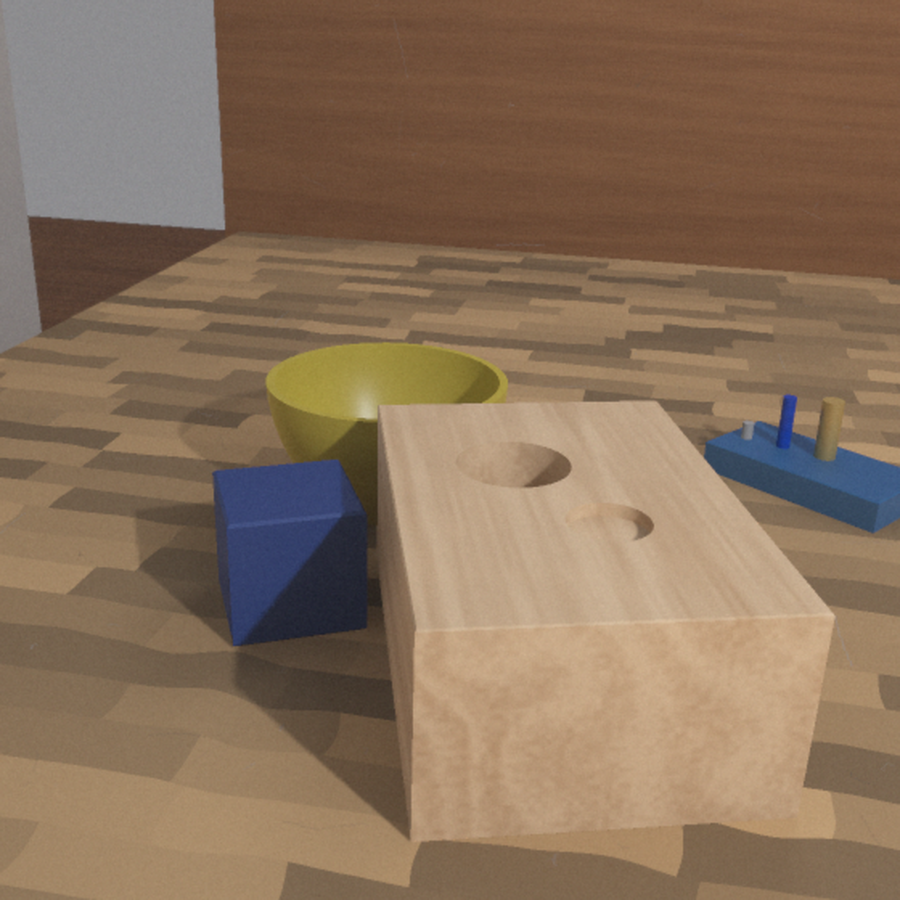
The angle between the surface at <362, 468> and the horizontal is 71 degrees.
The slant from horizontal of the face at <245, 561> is 90 degrees.
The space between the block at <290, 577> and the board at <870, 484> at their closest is 6.7 in.
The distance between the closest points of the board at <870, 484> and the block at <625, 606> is 3.1 in.
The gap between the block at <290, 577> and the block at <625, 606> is 0.2 in.
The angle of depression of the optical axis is 23 degrees.
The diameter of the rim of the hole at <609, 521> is 0.9 in.
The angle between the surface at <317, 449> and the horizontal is 75 degrees.
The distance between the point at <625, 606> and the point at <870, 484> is 8.4 in.
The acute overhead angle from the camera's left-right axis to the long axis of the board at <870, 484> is 48 degrees.
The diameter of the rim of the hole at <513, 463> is 1.3 in.
